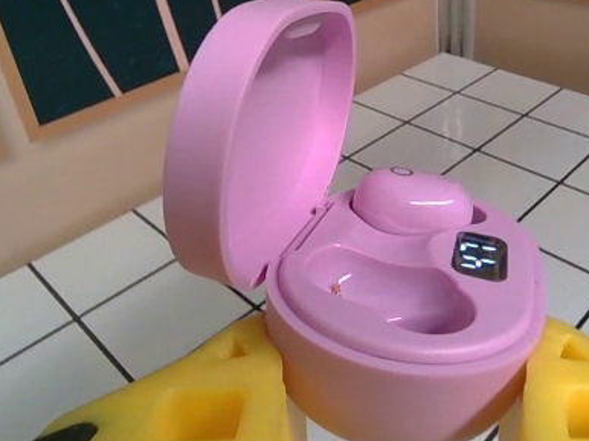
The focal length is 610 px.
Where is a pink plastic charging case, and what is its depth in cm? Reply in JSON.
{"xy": [405, 350], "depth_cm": 6.9}
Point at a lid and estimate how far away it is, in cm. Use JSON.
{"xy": [264, 99], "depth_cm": 9.6}
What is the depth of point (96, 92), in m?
0.540
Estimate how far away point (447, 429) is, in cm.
7.3
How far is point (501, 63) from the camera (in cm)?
90.3
